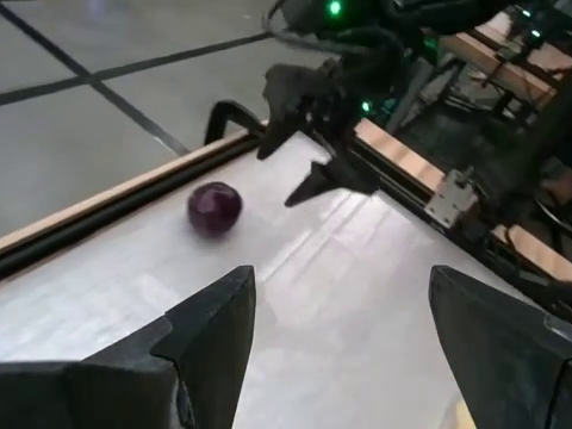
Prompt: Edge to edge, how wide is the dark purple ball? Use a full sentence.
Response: Measured across, the dark purple ball comes to 0.062m.

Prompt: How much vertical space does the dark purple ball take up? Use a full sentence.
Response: The dark purple ball stands 0.055m high.

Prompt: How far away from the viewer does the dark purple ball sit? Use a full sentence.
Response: Looking through the camera, the dark purple ball is about 0.458m away.

